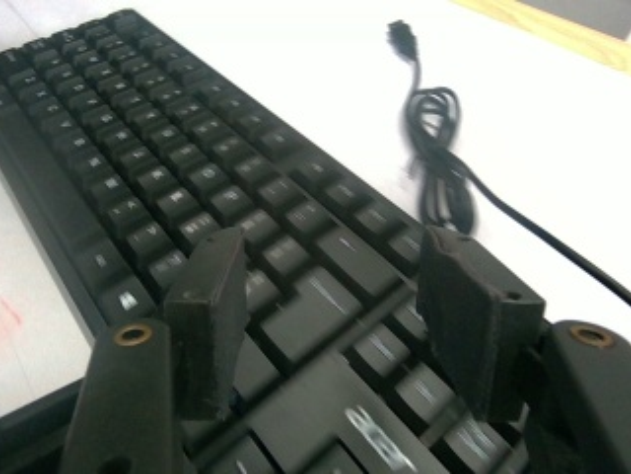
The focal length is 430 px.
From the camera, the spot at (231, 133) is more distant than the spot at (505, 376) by 13.8 centimetres.
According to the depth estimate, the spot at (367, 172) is 23.2 centimetres from the camera.
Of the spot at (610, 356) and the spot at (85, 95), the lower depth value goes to the spot at (610, 356).
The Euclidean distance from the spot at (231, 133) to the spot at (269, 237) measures 7.0 centimetres.
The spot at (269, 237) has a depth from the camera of 17.2 centimetres.
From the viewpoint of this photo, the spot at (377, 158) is 23.9 centimetres away.
